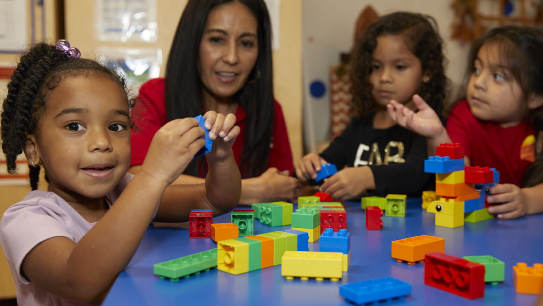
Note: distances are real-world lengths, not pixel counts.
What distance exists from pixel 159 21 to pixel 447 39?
1.89 meters

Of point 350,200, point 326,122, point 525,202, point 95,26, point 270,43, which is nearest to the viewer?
point 525,202

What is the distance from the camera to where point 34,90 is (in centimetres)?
81

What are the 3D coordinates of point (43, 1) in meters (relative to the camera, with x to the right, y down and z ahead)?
(-0.93, -0.61, 1.85)

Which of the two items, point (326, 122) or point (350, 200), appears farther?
point (326, 122)

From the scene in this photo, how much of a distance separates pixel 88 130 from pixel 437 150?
70 cm

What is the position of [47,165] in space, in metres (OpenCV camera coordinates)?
(-0.39, 0.02, 0.79)

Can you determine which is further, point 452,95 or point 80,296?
point 452,95

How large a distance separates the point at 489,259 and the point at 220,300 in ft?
1.18

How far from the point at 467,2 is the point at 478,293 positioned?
273cm

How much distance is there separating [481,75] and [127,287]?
131cm

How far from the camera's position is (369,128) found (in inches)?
65.8

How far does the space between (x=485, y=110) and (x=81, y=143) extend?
124cm

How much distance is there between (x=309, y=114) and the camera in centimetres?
257

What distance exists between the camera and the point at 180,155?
68 centimetres

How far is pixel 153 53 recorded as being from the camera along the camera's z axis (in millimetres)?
1949

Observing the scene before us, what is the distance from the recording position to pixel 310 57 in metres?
2.77

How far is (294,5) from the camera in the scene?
2029 millimetres

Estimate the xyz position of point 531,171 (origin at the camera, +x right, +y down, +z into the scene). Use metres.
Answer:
(0.78, 0.05, 1.36)

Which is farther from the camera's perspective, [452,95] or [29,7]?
[452,95]

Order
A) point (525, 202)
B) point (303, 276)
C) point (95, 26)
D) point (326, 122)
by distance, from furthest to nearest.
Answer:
point (326, 122) → point (95, 26) → point (525, 202) → point (303, 276)

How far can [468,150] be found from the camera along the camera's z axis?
4.79 feet

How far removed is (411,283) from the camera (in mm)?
582
